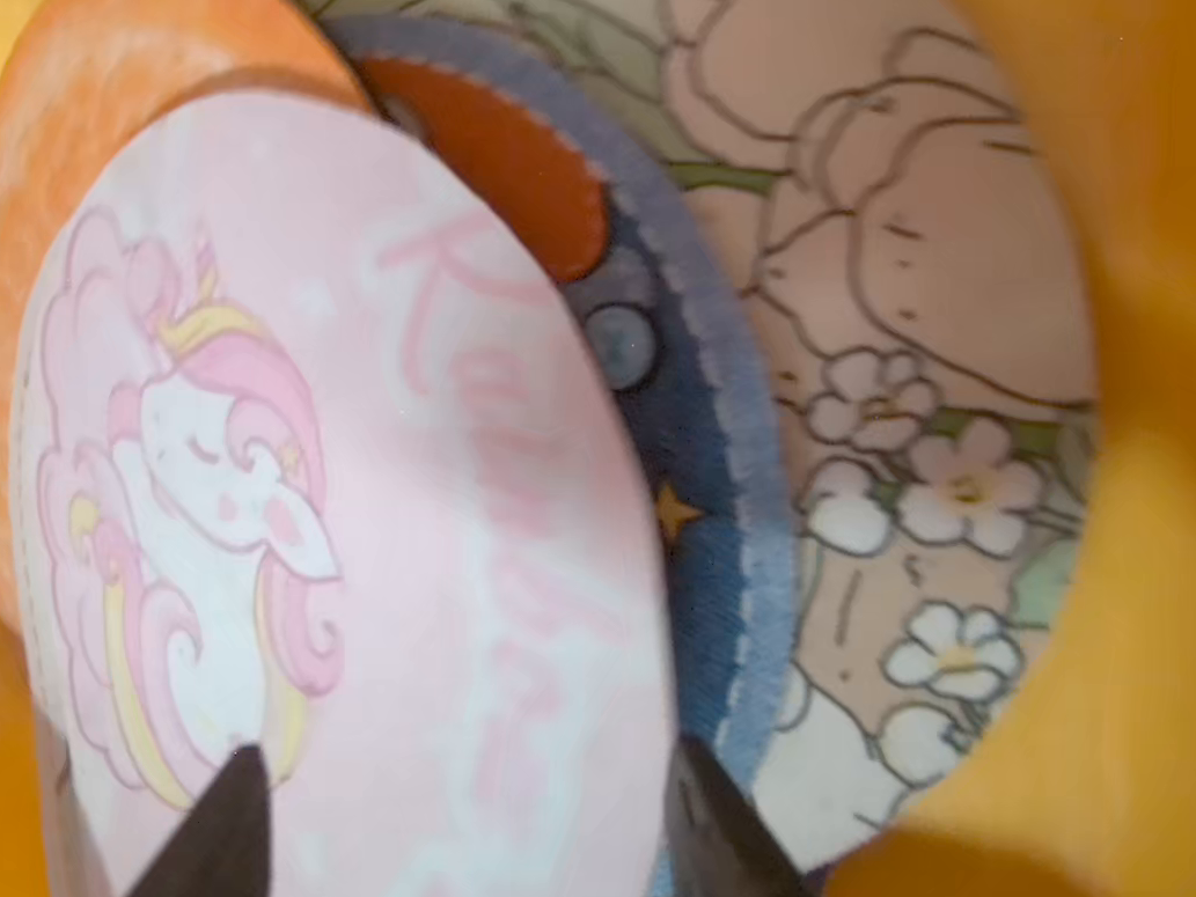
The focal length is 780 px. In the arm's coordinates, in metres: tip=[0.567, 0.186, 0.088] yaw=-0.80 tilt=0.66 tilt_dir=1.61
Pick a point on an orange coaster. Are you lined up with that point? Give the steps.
Orange coaster: at (159, 27)
Spot straight below the gripper: (578, 693)
Error right in the picture ≈ -0.107 m
Error up in the picture ≈ 0.114 m
Picture right, in the arm's axes = (cos(yaw), sin(yaw)) = (cos(-0.80), sin(-0.80)) = (0.697, -0.717)
Picture up, in the arm's axes = (-sin(yaw), cos(yaw)) = (0.717, 0.697)
Move = error right · picture right + error up · picture up = -0.107 · (0.697, -0.717) + 0.114 · (0.717, 0.697) = (0.007, 0.156) m
Target = tip + move = (0.567, 0.186) + (0.007, 0.156) = (0.574, 0.342) m
Length of the move = √(0.007² + 0.156²) = 0.156 m
Lined up (within 0.02 m)? 0.156 ≥ 0.02, so no
